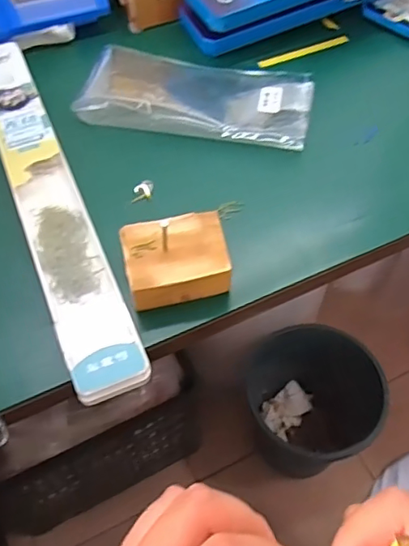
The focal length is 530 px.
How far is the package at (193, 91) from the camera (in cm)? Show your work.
Endpoints: (83, 84), (310, 113)
Actual size ~ 25.6 cm
Size in the image = sqrt((310 - 83)**2 + (113 - 84)**2) = 229 px
Depth = focal length * actual size / size in the image = 530 * 25.6 / 229 = 59.2 cm
